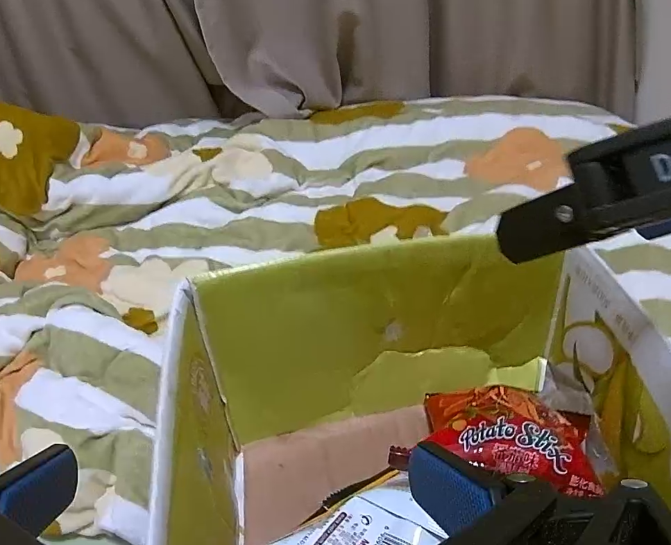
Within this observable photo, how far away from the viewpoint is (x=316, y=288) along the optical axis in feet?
0.973

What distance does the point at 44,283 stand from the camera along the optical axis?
30.27 inches

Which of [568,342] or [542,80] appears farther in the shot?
[542,80]

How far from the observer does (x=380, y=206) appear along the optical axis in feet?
2.888

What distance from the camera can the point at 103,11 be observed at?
1077mm

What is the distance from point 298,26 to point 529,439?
115.4 cm

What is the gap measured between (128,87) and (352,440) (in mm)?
1220

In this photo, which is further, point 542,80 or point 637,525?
point 542,80

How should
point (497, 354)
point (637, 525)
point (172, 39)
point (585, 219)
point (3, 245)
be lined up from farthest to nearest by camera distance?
point (172, 39) > point (3, 245) > point (497, 354) > point (585, 219) > point (637, 525)

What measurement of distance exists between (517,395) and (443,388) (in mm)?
92

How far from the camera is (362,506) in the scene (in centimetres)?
23.1

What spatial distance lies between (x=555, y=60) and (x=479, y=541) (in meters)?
1.522

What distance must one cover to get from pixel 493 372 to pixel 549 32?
126.9 cm

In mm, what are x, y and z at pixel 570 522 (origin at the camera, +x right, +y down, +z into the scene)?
(48, 46, 86)

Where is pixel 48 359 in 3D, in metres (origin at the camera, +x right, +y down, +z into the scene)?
(-0.372, 0.109, 0.595)

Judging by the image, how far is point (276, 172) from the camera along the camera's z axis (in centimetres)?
97.7

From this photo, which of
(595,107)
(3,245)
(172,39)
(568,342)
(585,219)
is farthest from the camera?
(595,107)

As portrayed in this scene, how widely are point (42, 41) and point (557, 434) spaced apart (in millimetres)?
1377

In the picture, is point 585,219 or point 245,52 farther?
point 245,52

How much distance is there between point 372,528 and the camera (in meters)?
0.220

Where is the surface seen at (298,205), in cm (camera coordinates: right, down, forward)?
(-6.3, -11.9, 91.2)

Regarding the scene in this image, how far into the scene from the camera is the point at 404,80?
130.8cm

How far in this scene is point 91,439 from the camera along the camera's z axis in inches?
19.93
